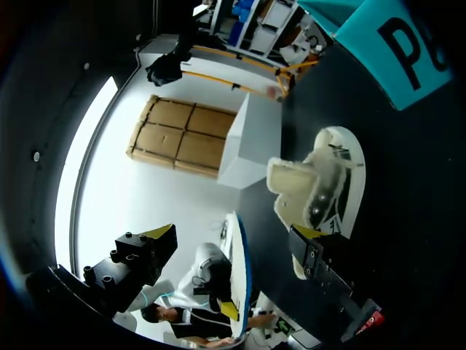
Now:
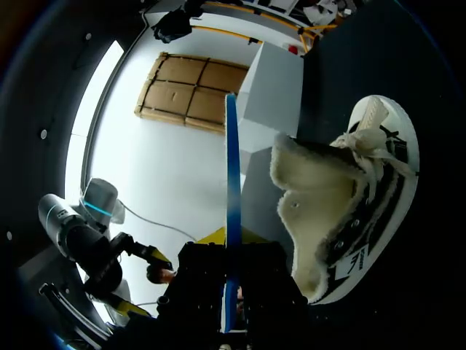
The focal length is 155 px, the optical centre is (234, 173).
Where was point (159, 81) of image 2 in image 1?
[149, 123]
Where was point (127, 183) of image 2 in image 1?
[118, 221]
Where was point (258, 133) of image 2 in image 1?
[248, 169]
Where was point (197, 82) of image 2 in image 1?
[185, 127]
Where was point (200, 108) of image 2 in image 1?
[188, 151]
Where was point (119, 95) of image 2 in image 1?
[111, 133]
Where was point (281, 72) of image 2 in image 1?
[264, 117]
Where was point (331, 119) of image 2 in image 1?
[304, 149]
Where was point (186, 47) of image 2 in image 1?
[174, 91]
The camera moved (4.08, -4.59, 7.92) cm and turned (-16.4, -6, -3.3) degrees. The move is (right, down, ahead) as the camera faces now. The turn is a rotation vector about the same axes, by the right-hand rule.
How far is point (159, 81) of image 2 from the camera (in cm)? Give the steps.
In image 1: (149, 123)
Lens distortion: too large to triangulate
Estimated depth ~ 125.7 cm
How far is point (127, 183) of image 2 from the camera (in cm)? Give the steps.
In image 1: (118, 221)
Lens distortion: too large to triangulate
Estimated depth ~ 137.6 cm
